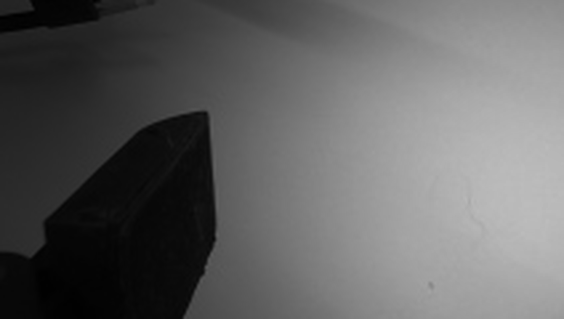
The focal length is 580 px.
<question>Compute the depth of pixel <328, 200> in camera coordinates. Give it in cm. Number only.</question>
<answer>20.2</answer>
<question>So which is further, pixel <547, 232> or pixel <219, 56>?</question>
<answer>pixel <219, 56></answer>
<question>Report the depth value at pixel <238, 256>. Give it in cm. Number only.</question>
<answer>18.8</answer>
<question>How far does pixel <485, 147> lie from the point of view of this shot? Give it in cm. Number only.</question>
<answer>21.3</answer>
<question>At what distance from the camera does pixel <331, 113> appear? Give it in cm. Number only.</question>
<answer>23.8</answer>
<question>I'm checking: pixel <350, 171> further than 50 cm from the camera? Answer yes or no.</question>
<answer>No.</answer>
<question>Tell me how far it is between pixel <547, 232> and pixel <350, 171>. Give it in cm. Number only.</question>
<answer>7.1</answer>
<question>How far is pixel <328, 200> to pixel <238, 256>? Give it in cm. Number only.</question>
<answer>3.6</answer>
